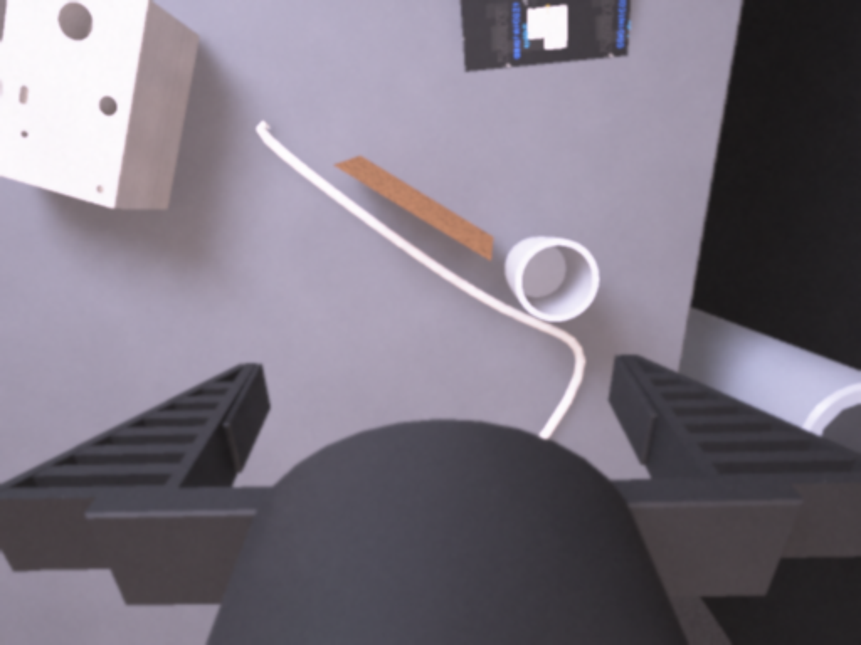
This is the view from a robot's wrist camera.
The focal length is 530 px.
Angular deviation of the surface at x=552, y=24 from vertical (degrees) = 78
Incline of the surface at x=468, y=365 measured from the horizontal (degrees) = 0
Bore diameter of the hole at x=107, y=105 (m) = 0.01
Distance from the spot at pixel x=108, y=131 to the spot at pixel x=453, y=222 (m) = 0.20
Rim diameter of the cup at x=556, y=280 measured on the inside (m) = 0.04
